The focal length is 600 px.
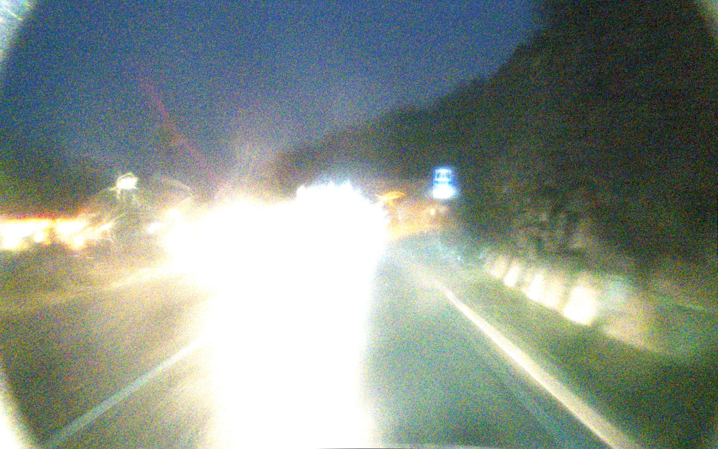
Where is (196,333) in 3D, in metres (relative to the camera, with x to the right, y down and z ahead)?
(-2.24, 1.43, 8.05)

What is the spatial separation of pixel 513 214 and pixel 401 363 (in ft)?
32.3

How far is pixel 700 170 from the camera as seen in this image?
6577mm

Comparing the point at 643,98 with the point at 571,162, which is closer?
the point at 643,98

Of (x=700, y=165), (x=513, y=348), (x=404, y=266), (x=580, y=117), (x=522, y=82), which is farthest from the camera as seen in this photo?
(x=522, y=82)

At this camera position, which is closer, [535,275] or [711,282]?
[711,282]

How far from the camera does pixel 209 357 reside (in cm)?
686

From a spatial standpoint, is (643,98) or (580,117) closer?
(643,98)

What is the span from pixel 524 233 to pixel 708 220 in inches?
294

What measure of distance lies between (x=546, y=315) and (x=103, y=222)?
68750 millimetres

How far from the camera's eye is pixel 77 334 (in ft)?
26.3

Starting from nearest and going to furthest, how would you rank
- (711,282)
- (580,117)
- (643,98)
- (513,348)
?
1. (711,282)
2. (513,348)
3. (643,98)
4. (580,117)

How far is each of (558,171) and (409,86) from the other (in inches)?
558

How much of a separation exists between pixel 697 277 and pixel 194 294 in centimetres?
944

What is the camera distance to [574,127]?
1196 cm

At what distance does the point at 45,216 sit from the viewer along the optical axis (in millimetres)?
57822

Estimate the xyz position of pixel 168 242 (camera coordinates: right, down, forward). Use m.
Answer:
(-6.52, 0.68, 20.00)

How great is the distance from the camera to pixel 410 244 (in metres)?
25.8

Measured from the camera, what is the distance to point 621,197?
8661mm

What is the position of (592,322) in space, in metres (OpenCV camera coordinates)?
(3.12, 1.33, 8.28)

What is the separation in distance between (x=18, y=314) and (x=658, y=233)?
9.30 metres

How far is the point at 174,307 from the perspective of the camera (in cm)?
1060

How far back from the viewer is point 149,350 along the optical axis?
716 cm
